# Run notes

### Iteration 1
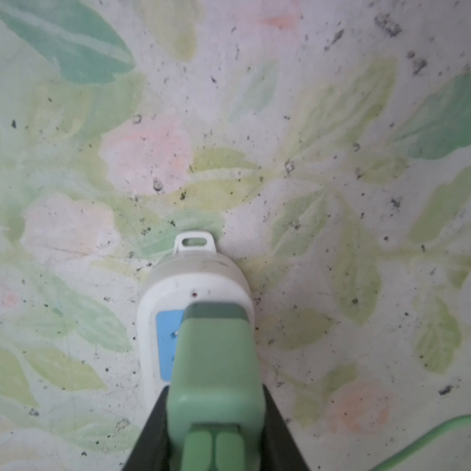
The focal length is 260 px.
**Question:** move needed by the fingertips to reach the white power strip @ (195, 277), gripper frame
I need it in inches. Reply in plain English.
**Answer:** To get to the white power strip @ (195, 277): 0.2 inches to the left, 1.2 inches up and 1.1 inches forward.


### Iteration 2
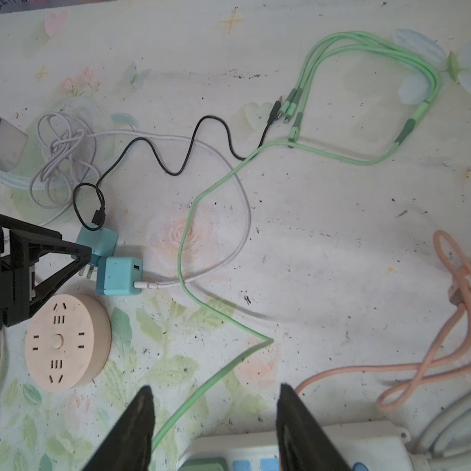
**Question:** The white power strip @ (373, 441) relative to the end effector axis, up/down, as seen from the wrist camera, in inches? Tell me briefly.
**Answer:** Moving 4.9 inches down aligns it.


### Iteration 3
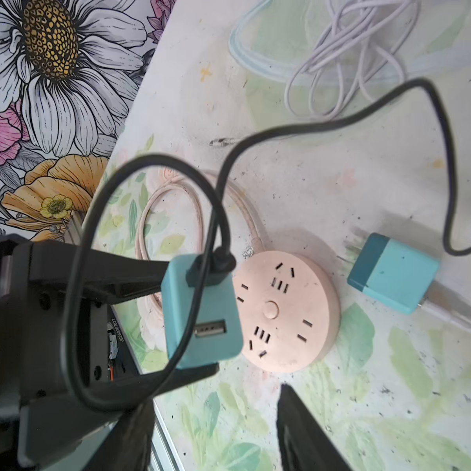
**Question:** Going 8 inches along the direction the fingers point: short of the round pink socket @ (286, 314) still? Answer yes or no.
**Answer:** No.

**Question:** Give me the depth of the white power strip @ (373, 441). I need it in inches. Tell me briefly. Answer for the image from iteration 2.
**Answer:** Depth: 7.8 inches.

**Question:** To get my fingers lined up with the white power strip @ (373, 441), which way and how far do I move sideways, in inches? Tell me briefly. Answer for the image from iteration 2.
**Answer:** It's 4.8 inches to the right.

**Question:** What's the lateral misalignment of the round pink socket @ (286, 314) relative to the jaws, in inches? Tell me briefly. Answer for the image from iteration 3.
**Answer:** About 2.5 inches to the right.

